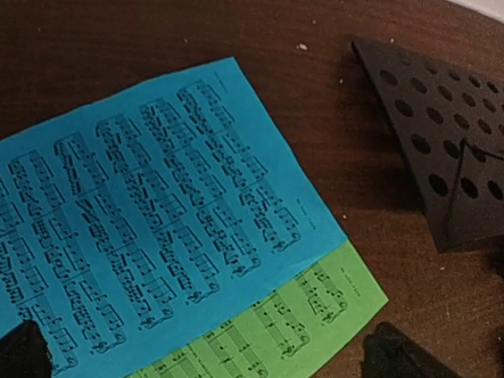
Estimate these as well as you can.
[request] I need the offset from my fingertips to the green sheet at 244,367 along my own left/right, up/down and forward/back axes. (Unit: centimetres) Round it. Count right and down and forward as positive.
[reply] [3, 16, 10]
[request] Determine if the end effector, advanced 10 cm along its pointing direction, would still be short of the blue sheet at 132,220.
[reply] yes
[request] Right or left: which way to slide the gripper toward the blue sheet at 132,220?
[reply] left
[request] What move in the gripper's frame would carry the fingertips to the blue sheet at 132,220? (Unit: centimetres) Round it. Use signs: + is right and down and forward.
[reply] [-6, 8, 18]
